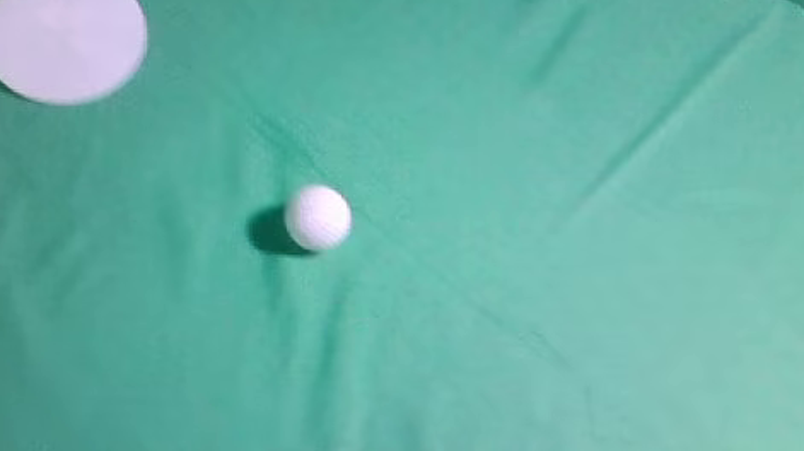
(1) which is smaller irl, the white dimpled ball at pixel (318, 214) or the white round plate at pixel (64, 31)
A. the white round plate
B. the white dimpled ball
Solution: B. the white dimpled ball
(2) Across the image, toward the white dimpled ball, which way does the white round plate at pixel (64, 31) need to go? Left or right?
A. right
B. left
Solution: A. right
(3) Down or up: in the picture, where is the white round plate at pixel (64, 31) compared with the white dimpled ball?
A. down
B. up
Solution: B. up
